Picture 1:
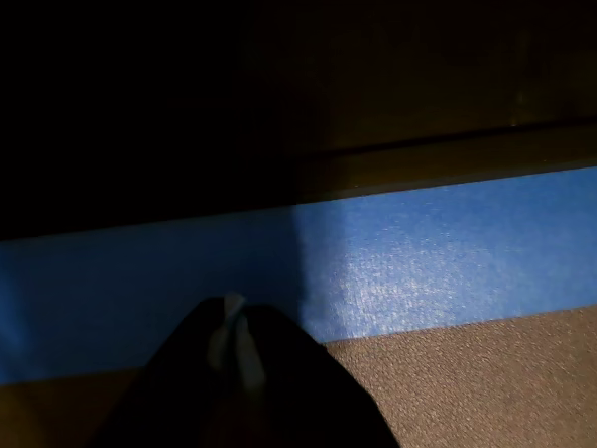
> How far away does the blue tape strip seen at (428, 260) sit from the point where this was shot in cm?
Roughly 11.5 cm from the viewpoint.
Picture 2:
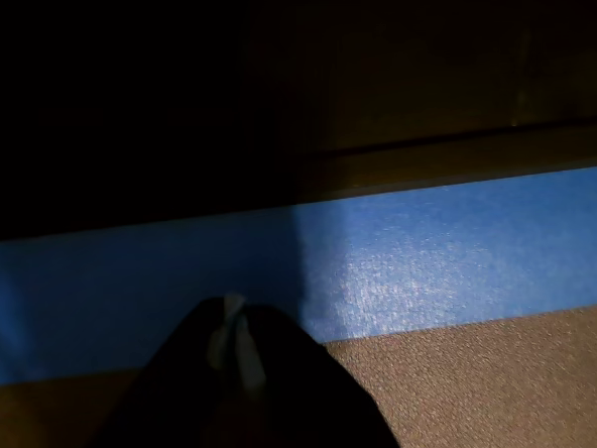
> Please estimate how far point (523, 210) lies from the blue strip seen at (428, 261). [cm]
Around 3.2 cm, point to point.
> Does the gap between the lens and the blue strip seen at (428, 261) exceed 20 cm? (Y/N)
N
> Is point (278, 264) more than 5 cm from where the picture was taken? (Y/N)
Y
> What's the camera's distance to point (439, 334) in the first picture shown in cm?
It's about 11.8 cm away.
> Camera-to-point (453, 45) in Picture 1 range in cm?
Approximately 10.9 cm.
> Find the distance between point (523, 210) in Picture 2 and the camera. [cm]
Its depth is about 11.6 cm.
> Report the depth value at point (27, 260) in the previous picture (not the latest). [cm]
Maybe 10.5 cm.
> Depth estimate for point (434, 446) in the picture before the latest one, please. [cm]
It's 12.3 cm away.
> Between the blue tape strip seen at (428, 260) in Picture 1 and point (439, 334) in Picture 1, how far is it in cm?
Roughly 2.5 cm in a straight line.
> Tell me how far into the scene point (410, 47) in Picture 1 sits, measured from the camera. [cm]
10.8 cm or so.
